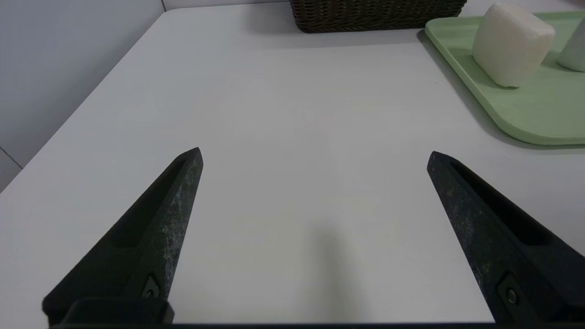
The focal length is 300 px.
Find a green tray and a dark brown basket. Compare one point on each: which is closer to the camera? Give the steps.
Green tray: at (525, 123), depth ≈ 26.2 cm
Dark brown basket: at (375, 13), depth ≈ 40.5 cm
Depths: 26.2 < 40.5
Closer: green tray
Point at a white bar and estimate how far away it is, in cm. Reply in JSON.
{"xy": [512, 44], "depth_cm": 28.2}
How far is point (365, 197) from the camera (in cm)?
21.4
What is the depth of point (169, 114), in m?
0.30
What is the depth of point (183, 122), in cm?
29.2
